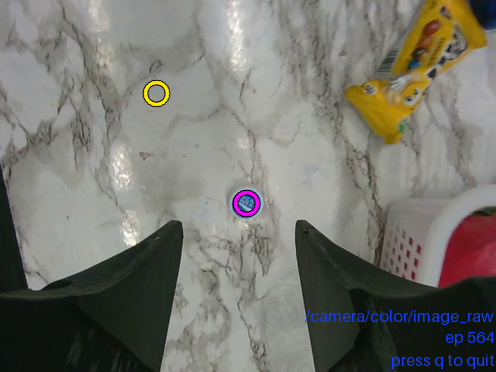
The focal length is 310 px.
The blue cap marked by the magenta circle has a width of 0.027 m.
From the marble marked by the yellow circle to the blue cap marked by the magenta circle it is 0.113 m.
